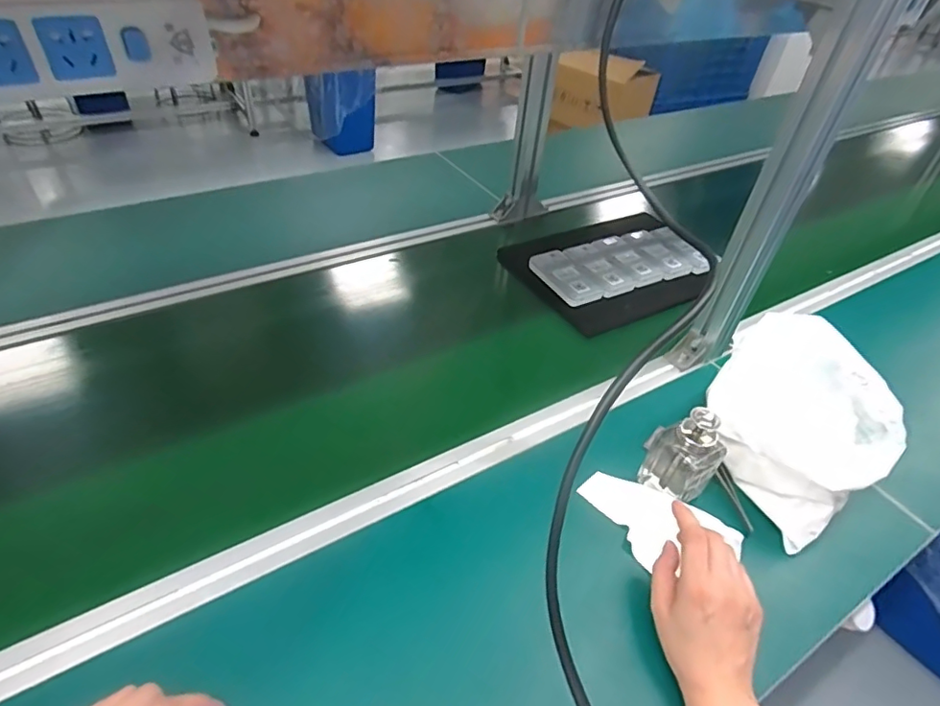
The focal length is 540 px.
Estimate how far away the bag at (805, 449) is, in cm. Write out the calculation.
Opposite edges: (745, 329), (863, 489)
Physical span: about 22.0 cm
Span in the image = sqrt((863 - 745)^2 + (489 - 329)^2) = 199 px
Depth = focal length * physical span / span in the image = 540 * 22.0 / 199 = 59.7 cm
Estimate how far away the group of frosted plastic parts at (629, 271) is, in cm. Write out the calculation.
Opposite edges: (544, 283), (690, 245)
Physical span: about 25.1 cm
Span in the image = sqrt((690 - 544)^2 + (283 - 245)^2) = 151 px
Depth = focal length * physical span / span in the image = 540 * 25.1 / 151 = 89.8 cm
